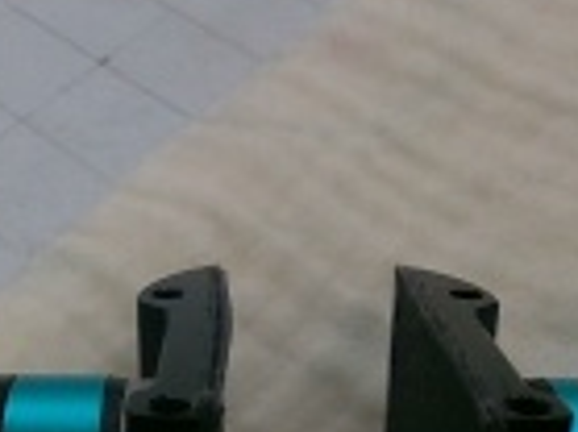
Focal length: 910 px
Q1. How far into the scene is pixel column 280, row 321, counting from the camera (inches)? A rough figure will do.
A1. About 4 inches

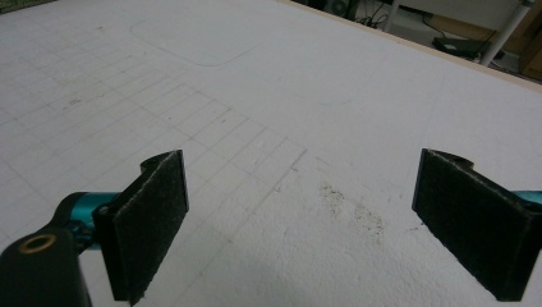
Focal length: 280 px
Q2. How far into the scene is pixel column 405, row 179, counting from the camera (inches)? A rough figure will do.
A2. About 8 inches

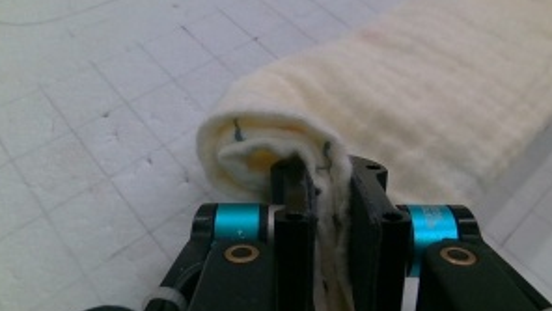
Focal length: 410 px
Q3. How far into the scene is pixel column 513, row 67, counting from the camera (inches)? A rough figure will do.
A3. About 5 inches

